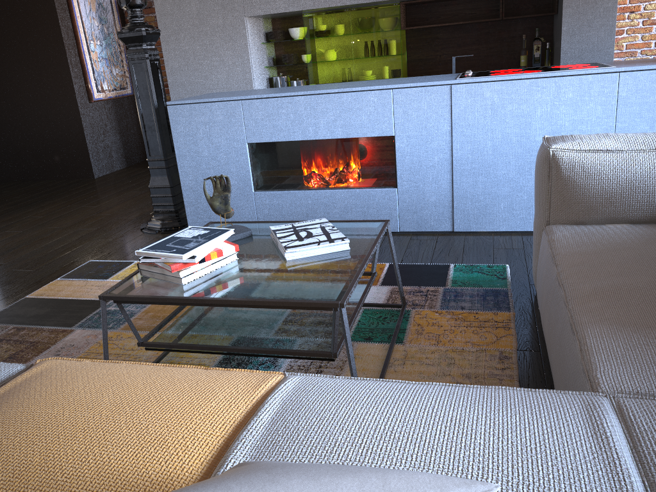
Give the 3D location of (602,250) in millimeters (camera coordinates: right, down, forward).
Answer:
(849, 3, 1758)

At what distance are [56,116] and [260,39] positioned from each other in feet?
7.35

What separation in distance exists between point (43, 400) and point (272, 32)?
524 centimetres

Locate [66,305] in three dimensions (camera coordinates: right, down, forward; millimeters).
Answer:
(-1243, 268, 2706)

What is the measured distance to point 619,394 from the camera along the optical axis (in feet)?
3.63

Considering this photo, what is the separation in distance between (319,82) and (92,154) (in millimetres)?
2488

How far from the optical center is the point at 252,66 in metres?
5.57

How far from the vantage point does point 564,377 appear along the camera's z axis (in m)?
1.39

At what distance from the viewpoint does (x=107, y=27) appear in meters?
6.08

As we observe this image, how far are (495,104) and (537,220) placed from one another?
3.19 feet

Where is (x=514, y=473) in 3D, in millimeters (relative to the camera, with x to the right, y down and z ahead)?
(278, 334, 849)

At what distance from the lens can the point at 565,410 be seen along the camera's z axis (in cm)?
104

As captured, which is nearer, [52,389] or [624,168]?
[52,389]

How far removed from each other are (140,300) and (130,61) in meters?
2.41

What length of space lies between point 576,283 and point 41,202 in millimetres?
4802

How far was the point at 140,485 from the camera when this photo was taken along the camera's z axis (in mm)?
913

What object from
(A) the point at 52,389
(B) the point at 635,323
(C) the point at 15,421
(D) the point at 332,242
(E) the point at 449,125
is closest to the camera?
(C) the point at 15,421

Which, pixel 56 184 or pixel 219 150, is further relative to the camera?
pixel 56 184

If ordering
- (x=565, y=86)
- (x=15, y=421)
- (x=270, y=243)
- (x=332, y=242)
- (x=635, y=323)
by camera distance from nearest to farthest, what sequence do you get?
(x=15, y=421)
(x=635, y=323)
(x=332, y=242)
(x=270, y=243)
(x=565, y=86)

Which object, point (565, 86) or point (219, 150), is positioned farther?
point (219, 150)

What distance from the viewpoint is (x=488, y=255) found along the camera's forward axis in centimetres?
286

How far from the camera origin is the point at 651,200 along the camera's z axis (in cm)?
193

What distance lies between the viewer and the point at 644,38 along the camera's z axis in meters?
5.23
